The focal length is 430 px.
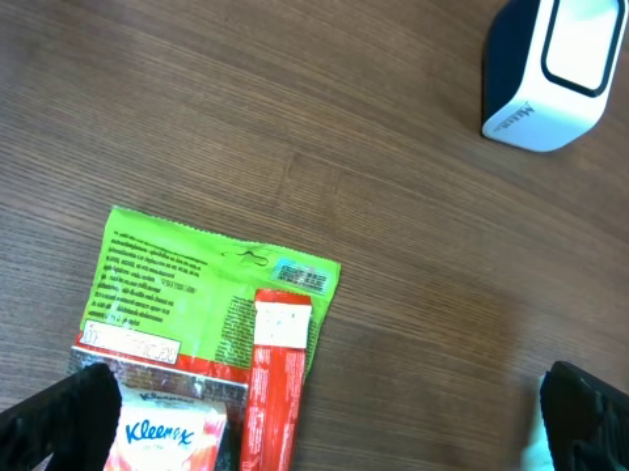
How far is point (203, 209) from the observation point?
271 millimetres

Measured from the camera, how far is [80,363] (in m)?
0.215

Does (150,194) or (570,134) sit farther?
(570,134)

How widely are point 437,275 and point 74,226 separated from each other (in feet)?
0.803

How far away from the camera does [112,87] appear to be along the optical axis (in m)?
0.266

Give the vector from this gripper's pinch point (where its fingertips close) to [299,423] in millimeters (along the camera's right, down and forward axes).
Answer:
(-12, 84, 172)

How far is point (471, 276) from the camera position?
33.4 centimetres

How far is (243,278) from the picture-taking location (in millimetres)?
256

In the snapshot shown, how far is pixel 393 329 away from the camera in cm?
30.2

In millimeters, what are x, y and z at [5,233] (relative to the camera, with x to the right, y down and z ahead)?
(-165, -1, 233)

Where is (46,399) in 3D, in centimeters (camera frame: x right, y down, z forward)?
(-4.8, 2.9, 7.7)

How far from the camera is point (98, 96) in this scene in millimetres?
262

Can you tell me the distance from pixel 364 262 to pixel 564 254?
0.666ft

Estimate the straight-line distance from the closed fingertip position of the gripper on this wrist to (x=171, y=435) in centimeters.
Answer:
12.8

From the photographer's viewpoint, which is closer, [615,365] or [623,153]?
[615,365]

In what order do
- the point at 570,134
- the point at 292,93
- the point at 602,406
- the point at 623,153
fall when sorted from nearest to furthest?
the point at 602,406 < the point at 292,93 < the point at 570,134 < the point at 623,153

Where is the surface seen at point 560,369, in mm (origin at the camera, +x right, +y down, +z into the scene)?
(52, 29, 87)

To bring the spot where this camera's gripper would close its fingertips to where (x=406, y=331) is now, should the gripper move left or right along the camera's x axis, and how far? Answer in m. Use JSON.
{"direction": "right", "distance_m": 0.064}

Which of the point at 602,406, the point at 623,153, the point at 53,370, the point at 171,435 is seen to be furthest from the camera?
the point at 623,153

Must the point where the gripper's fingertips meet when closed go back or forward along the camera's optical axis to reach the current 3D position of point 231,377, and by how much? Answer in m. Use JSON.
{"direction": "forward", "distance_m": 0.140}

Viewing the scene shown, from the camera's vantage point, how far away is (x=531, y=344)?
13.48 inches

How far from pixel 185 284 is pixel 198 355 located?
3.9 centimetres

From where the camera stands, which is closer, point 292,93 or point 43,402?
point 43,402

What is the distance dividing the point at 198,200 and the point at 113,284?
73 millimetres

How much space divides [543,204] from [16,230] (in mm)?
395

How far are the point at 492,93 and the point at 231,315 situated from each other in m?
0.277

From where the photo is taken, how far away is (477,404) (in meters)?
0.315
